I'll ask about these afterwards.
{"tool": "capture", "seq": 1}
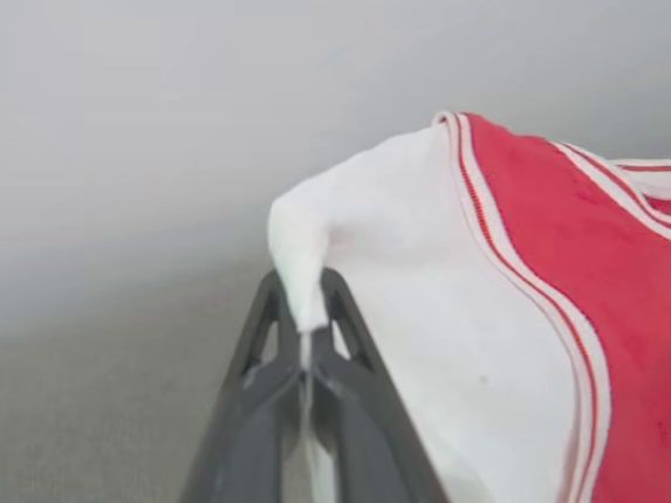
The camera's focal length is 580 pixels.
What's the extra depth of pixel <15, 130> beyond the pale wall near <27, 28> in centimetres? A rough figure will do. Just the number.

6

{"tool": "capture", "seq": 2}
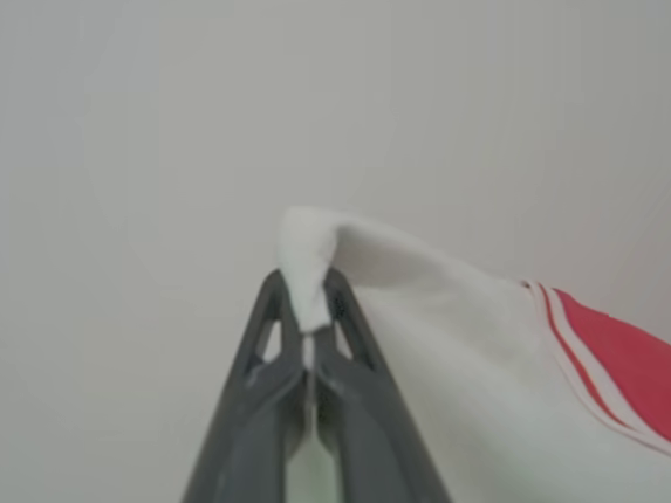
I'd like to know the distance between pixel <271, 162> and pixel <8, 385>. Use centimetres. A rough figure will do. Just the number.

17

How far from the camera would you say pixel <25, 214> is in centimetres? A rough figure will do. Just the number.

28

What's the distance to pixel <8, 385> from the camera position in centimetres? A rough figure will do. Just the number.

28

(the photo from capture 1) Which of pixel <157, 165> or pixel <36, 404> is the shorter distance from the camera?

pixel <36, 404>

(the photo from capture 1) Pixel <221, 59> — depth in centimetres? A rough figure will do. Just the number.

40

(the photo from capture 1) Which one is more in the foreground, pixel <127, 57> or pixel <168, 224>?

pixel <127, 57>

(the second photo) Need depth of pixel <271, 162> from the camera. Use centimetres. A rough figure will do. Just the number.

29

